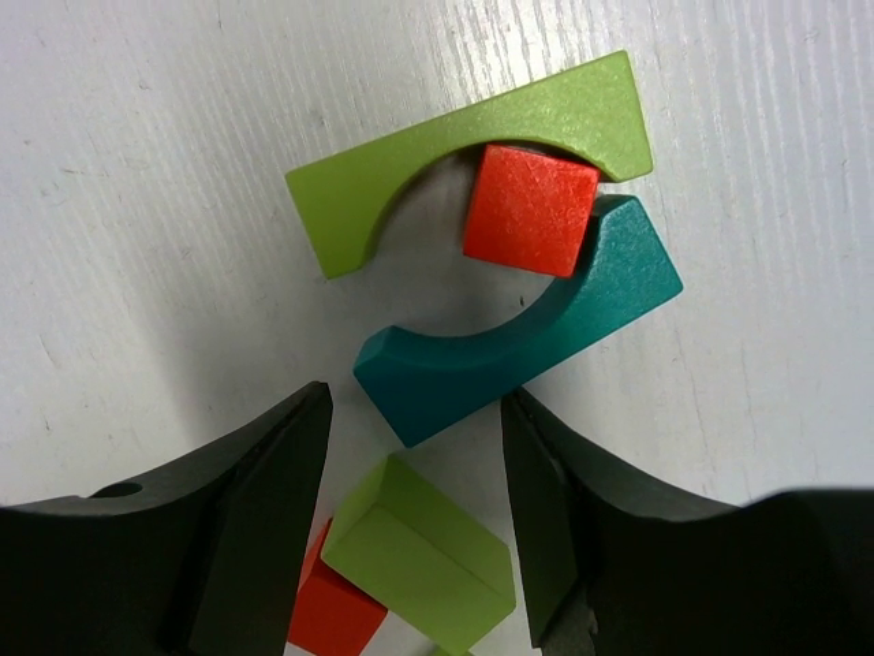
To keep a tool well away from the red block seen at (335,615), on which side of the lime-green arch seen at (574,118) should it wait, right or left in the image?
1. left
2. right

2

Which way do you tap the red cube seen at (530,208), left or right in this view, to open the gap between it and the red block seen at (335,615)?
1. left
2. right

2

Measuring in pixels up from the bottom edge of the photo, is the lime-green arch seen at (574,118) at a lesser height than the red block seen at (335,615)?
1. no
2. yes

1

